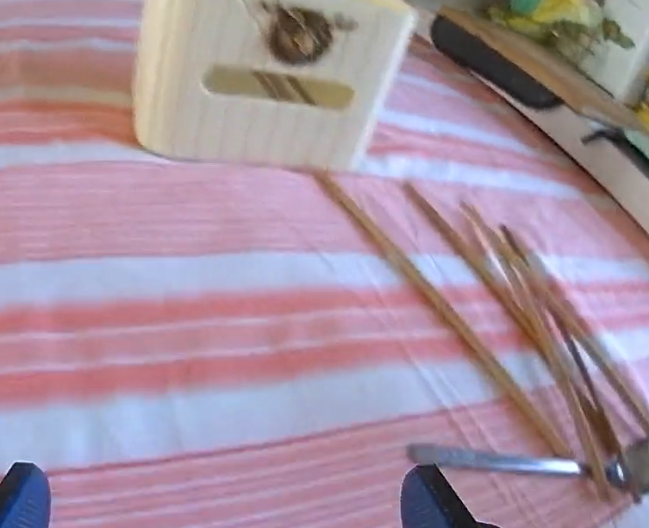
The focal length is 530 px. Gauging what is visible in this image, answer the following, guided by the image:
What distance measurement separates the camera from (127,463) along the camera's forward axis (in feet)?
0.547

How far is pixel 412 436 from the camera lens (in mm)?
220

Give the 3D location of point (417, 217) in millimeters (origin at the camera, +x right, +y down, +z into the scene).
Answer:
(64, -32, 360)

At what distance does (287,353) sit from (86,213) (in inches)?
5.01

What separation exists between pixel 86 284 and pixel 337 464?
134 mm

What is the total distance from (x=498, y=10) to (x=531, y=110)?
0.468m

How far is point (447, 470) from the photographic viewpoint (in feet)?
0.699

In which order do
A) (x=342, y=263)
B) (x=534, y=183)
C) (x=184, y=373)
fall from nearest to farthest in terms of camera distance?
(x=184, y=373) → (x=342, y=263) → (x=534, y=183)

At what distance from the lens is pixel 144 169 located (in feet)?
0.977

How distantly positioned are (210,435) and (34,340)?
82mm

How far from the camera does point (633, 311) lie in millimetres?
392

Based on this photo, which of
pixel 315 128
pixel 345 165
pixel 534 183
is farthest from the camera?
pixel 534 183

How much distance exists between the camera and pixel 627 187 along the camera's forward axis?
0.532 metres

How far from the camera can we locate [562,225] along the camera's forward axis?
45.0 cm

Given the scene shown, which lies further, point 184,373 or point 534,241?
point 534,241

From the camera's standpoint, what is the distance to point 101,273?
22.8 centimetres

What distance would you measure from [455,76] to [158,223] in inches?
22.52

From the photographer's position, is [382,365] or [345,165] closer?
[382,365]

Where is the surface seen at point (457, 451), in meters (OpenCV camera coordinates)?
(0.062, 0.081, 0.223)

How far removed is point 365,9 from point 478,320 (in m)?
0.190

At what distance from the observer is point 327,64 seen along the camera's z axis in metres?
0.305

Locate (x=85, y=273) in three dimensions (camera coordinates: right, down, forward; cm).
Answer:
(-10.8, 0.3, 22.5)

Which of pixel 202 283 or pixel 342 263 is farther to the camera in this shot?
pixel 342 263
